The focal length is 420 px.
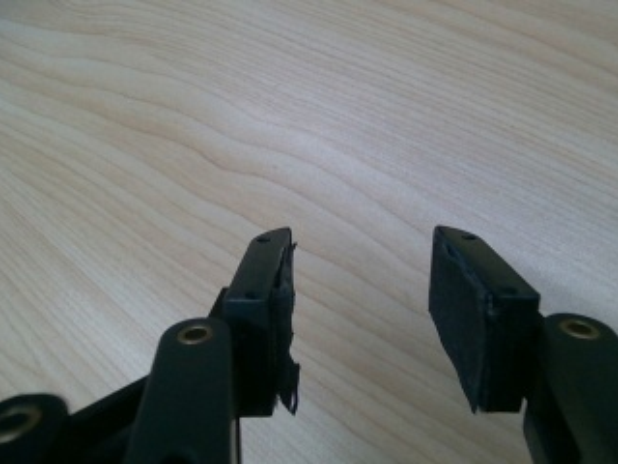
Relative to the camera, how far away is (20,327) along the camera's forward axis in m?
0.175

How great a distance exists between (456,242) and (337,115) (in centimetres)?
10.6

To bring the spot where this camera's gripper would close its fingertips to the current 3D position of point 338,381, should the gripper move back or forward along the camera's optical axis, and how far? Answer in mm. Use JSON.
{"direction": "forward", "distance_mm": 32}

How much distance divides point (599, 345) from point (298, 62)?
0.169 m

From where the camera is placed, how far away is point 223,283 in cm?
16.5

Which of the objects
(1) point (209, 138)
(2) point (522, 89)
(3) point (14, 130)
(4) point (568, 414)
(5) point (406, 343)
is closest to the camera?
(4) point (568, 414)

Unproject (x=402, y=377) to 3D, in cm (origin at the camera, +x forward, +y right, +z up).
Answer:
(14.0, 3.2, -4.9)

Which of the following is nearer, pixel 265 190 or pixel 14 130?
pixel 265 190

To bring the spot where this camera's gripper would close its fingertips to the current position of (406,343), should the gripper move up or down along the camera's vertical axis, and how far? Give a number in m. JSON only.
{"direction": "down", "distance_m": 0.030}

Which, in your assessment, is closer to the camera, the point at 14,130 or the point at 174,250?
the point at 174,250

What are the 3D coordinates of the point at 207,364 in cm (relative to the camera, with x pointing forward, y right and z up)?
(6.4, -1.5, -2.0)

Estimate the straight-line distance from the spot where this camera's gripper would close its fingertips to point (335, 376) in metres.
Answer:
0.053

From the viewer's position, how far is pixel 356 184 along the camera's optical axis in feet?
0.551

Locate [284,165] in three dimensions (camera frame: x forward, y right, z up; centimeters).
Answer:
(17.7, -1.0, 2.8)

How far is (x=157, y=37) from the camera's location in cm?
21.7

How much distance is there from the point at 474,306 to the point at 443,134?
110 mm

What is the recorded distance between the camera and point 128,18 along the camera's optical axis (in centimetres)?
22.6

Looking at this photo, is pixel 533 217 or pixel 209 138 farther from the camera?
pixel 209 138

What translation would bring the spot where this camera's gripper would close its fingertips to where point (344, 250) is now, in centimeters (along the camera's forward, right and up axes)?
(4.8, 0.0, 0.2)

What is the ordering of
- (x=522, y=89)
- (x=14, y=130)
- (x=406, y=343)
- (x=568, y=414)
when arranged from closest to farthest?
(x=568, y=414)
(x=406, y=343)
(x=522, y=89)
(x=14, y=130)

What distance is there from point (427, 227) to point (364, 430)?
0.246ft

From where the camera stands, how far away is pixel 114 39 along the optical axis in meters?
0.222

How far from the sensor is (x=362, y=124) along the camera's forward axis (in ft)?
0.580

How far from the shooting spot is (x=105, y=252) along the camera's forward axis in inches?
7.06

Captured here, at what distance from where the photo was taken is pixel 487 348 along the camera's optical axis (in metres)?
0.072

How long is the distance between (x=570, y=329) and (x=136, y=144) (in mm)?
186

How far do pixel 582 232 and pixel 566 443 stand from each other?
110mm
